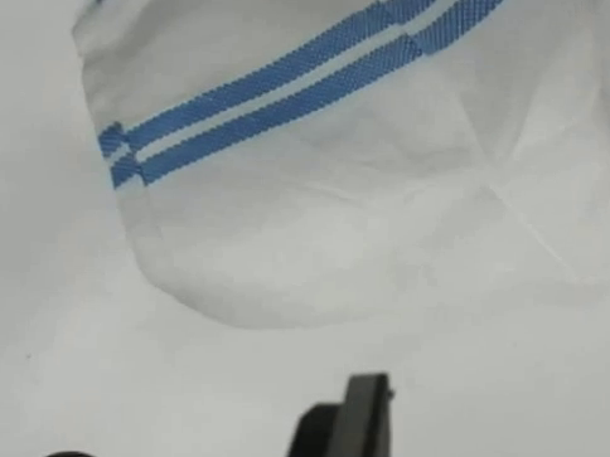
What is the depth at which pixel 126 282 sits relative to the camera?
1.457 ft

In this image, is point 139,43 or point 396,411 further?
point 396,411

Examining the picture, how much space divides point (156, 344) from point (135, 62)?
5.27 inches

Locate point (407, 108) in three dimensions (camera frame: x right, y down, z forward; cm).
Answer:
(4.6, -5.3, 41.2)

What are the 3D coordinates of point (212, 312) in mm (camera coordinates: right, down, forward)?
(-43, 40, 450)

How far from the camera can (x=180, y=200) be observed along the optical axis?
42.7 centimetres

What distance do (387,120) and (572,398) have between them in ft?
0.595

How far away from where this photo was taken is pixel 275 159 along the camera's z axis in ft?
1.382

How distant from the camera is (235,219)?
1.416 feet

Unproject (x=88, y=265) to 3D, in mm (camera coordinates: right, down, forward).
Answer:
(-95, 17, 440)

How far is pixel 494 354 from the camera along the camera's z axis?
0.459 metres

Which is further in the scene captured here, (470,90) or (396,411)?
(396,411)

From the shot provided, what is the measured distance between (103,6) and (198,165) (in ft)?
0.239

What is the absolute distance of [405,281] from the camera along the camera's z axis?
444mm

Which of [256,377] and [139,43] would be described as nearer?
[139,43]

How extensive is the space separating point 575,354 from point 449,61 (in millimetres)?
167

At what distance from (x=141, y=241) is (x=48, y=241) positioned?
3.9 cm

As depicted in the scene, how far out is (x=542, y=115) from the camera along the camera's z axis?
1.353 ft

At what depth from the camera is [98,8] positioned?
39.7 centimetres

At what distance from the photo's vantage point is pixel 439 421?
0.473 m

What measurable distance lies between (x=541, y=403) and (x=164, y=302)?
0.197 m
